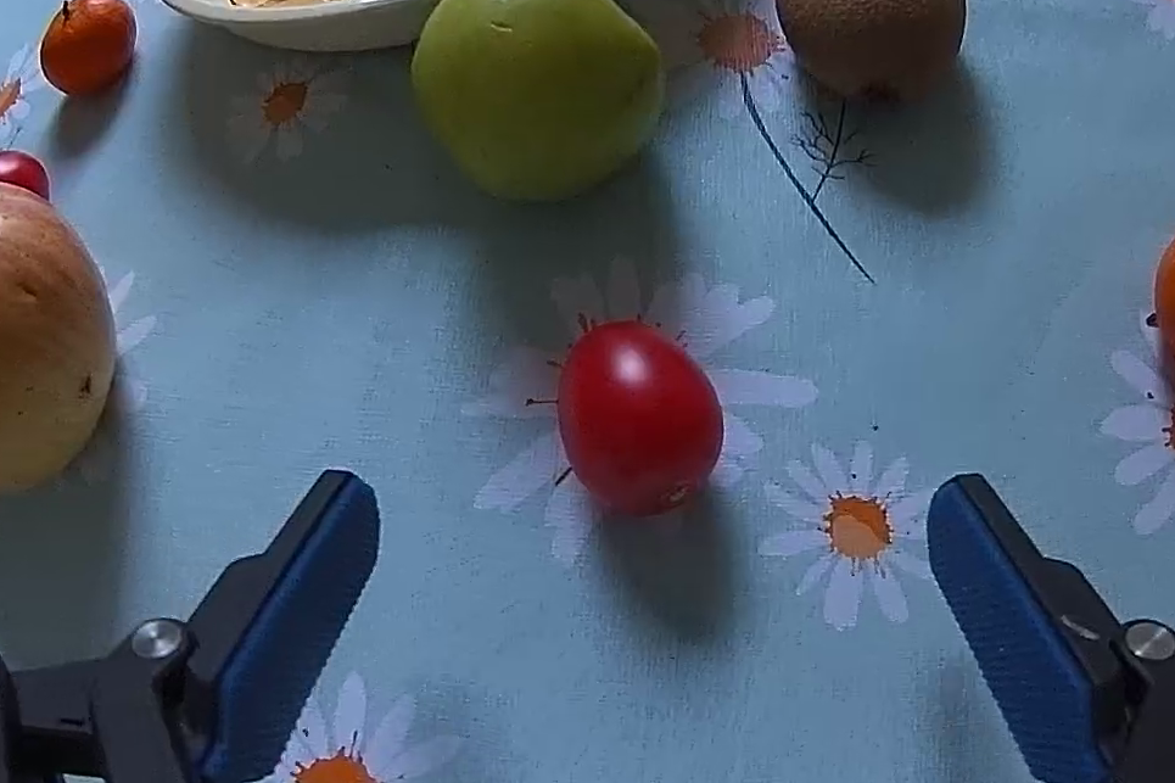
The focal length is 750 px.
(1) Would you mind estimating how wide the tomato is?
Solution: roughly 28 mm
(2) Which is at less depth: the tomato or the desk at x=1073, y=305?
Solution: the tomato
